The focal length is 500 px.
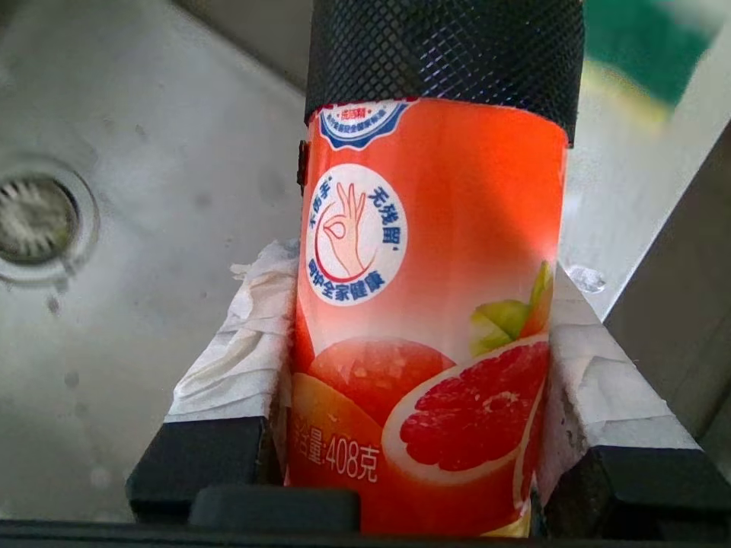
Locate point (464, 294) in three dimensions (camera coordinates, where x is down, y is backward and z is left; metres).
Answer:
(0.004, -0.090, -0.018)

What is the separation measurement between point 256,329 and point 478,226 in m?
0.050

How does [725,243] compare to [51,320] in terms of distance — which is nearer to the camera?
[51,320]

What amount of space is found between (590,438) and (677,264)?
4.046ft

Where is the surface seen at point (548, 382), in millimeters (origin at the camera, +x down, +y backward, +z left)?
(23, -104, -38)

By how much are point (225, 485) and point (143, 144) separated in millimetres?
454

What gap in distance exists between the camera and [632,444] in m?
0.081

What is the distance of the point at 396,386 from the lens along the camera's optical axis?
9.1 centimetres

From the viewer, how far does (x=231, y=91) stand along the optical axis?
0.469m

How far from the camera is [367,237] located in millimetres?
92

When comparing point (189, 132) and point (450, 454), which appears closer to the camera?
point (450, 454)

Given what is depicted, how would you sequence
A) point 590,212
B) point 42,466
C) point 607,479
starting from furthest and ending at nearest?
point 42,466 → point 590,212 → point 607,479

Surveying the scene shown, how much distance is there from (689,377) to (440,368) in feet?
3.995

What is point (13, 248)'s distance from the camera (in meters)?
0.437

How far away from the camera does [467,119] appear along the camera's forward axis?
0.087 m

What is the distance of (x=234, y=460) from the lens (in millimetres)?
77

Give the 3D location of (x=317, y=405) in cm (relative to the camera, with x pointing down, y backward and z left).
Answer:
(2.6, -9.9, 1.0)

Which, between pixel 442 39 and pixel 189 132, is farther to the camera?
pixel 189 132

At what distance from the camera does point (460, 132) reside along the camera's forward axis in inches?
3.43

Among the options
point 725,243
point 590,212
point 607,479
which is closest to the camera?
point 607,479

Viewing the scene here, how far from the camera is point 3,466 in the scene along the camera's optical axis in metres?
0.429

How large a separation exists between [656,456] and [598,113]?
251 mm

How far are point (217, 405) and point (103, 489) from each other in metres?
0.445
